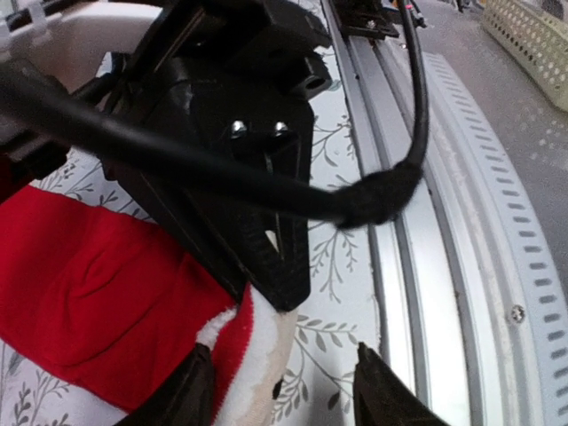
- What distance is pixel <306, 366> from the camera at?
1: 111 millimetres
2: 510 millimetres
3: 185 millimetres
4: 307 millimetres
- 1
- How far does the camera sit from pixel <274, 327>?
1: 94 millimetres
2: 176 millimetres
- 1
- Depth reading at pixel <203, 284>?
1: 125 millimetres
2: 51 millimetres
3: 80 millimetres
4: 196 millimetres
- 1
